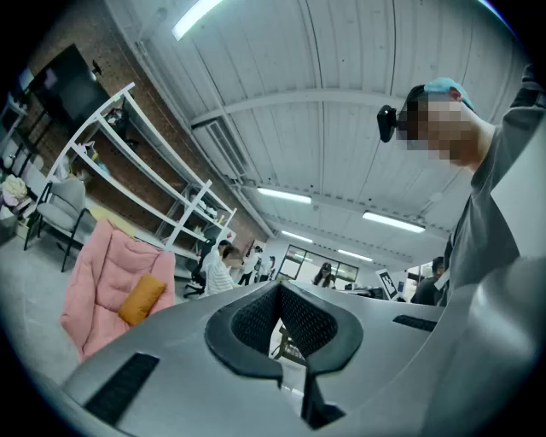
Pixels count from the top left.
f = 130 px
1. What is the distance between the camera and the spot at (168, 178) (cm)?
201.5 cm
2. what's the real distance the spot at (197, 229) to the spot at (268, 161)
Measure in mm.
2001 mm
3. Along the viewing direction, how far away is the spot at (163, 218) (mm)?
1632 mm
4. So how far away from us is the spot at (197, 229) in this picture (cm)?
240.3 cm
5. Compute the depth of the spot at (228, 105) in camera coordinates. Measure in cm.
147.1 cm
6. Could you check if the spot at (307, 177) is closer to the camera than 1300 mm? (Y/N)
N
